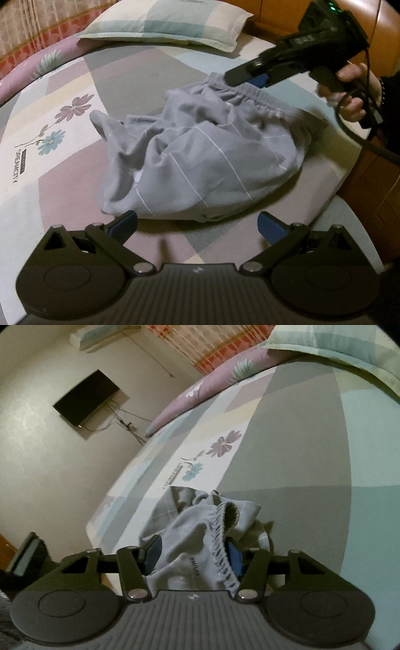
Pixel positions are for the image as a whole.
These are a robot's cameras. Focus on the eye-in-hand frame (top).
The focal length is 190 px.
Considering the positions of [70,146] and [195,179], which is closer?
[195,179]

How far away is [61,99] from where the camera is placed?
0.38 metres

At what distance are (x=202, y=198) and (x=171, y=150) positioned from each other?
51 millimetres

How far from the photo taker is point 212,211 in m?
0.18

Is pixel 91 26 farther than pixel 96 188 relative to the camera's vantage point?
Yes

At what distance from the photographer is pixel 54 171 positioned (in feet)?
0.80

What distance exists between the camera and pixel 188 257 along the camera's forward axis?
181mm

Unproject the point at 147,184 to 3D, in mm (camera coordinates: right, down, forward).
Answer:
(-43, 13, 154)

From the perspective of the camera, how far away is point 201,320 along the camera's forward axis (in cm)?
3.7

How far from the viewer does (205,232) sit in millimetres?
197

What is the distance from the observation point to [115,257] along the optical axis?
65mm

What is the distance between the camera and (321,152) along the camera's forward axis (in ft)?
0.88

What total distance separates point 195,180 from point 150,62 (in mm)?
463

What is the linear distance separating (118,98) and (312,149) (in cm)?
39.2

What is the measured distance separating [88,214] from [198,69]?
0.41 m

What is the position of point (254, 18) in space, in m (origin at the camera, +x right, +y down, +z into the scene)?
(0.267, -0.721, 0.648)

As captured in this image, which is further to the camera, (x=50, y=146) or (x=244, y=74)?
(x=50, y=146)
